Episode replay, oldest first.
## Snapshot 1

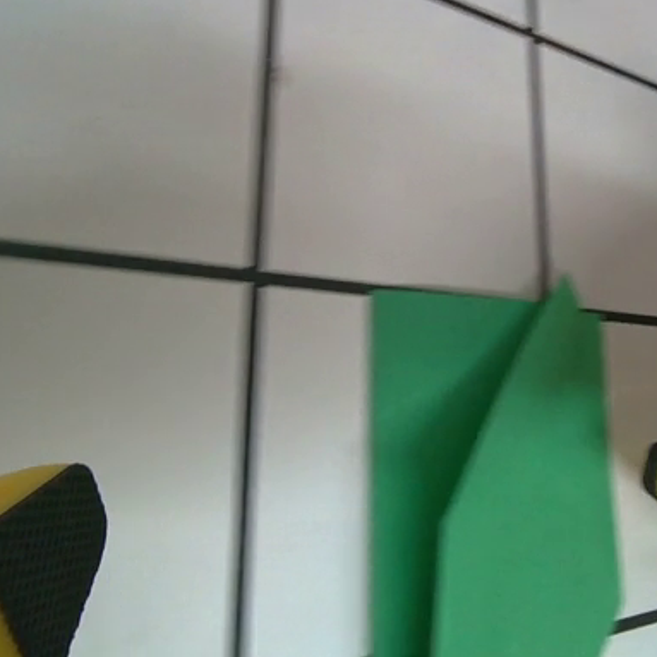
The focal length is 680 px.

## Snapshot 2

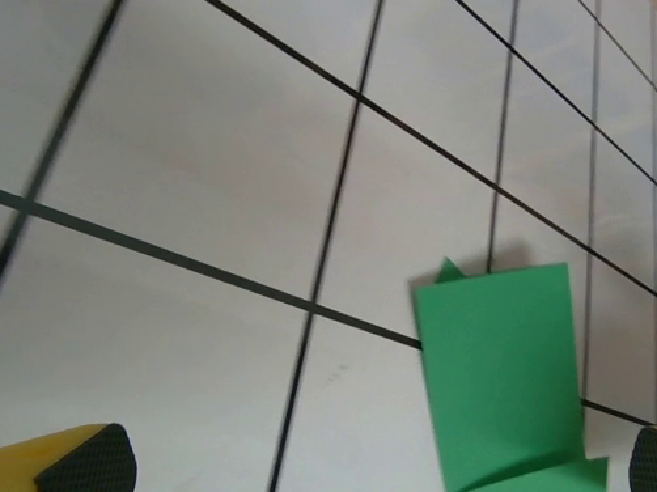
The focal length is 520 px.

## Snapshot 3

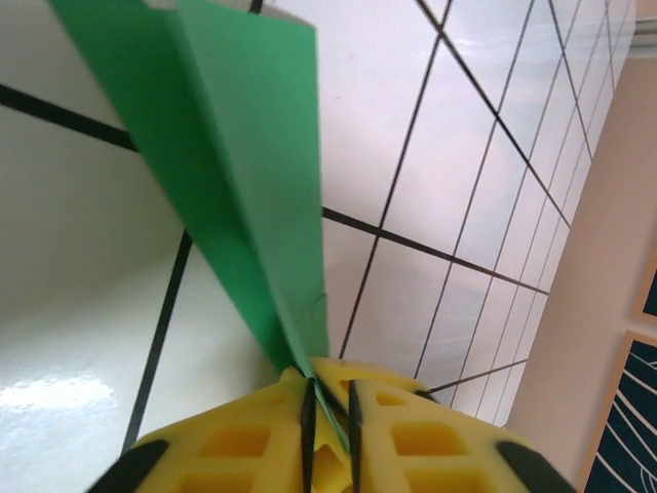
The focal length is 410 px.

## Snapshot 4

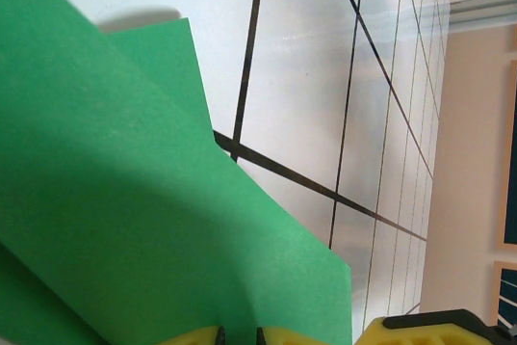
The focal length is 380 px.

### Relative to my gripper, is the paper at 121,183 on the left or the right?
left

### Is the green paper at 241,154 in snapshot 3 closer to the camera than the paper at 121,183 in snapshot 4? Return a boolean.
false

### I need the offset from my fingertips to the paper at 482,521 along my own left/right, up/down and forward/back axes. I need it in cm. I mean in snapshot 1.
right: 1.6, down: 8.3 and forward: 7.0

